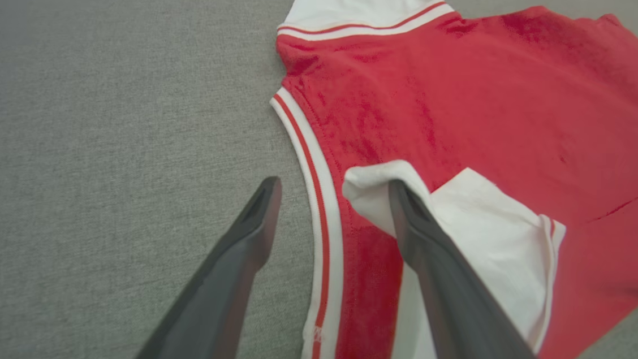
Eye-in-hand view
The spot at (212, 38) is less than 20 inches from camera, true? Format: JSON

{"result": true}

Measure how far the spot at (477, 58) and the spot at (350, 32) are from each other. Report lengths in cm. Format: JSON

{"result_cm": 11.2}

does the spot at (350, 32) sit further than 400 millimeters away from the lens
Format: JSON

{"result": false}

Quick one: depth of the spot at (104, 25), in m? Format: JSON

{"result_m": 0.212}

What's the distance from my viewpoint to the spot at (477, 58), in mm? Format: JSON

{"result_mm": 227}

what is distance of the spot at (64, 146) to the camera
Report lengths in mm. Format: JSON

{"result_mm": 159}

